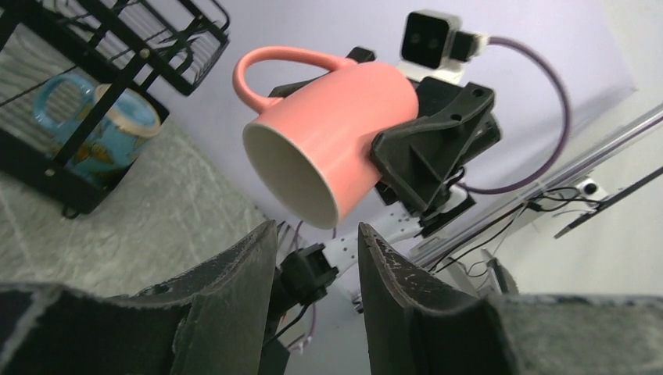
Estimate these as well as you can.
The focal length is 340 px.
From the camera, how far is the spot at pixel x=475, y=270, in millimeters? 858 millimeters.
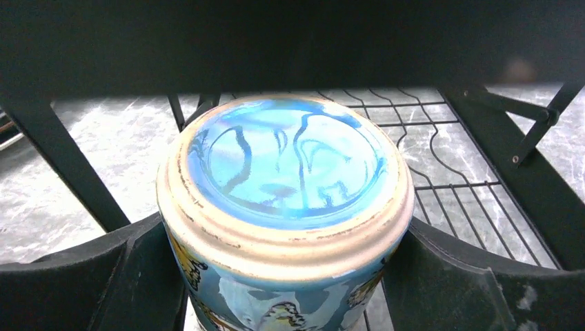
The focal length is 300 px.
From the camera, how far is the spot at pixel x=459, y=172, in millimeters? 299 millimeters.
